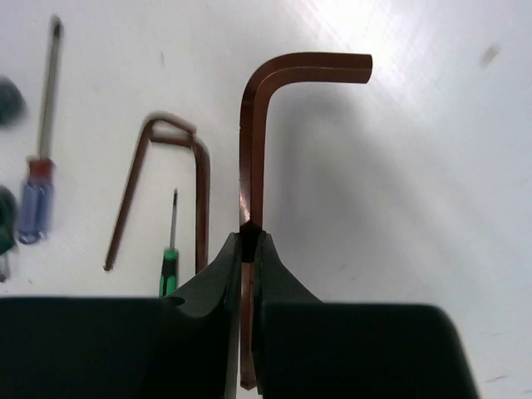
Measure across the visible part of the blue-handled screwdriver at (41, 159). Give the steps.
Physical size ≈ 16.7 cm
Edges: (30, 242), (61, 24)
Size in the image = √((61 - 30)² + (242 - 24)²) = 220 px
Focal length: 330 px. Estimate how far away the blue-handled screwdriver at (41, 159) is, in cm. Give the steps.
Distance from the camera = focal length × physical size / size in the image = 330 × 16.7 / 220 = 25.1 cm
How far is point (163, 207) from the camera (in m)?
0.24
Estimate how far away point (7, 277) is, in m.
0.30
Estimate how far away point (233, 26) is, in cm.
18.9
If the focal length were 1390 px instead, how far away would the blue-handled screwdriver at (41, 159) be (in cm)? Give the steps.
Distance from the camera = focal length × physical size / size in the image = 1390 × 16.7 / 220 = 105.5 cm
